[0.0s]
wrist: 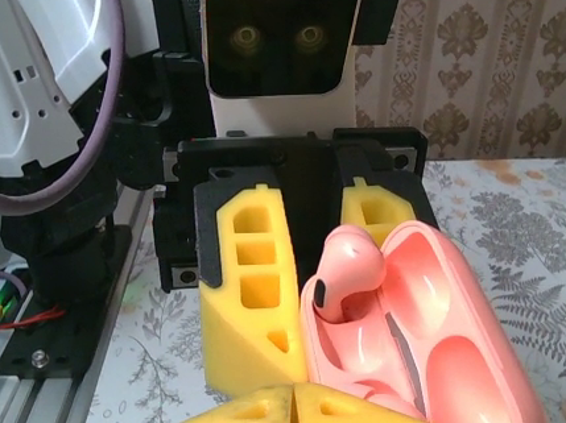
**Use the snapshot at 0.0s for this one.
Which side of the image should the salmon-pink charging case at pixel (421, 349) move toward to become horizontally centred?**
Left

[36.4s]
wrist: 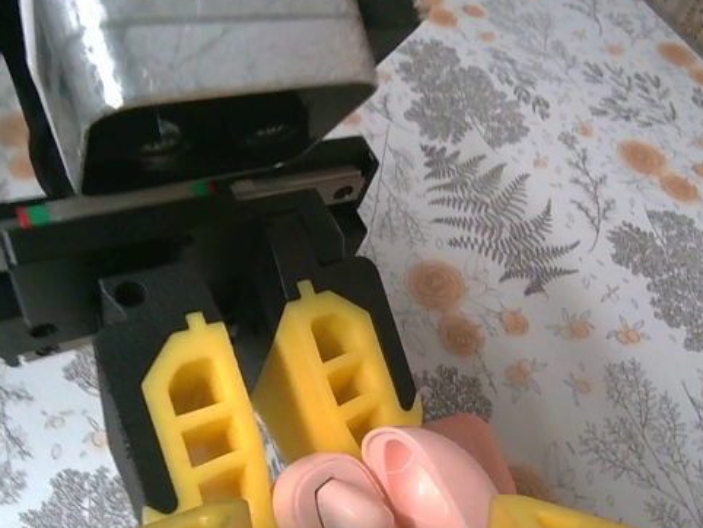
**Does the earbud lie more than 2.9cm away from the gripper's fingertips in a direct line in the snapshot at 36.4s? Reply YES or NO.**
NO

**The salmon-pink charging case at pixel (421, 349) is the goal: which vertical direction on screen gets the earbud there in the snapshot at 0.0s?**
Down

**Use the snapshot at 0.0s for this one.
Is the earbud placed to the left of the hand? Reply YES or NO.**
NO

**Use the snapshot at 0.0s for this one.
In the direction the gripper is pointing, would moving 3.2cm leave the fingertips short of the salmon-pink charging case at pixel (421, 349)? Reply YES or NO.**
NO

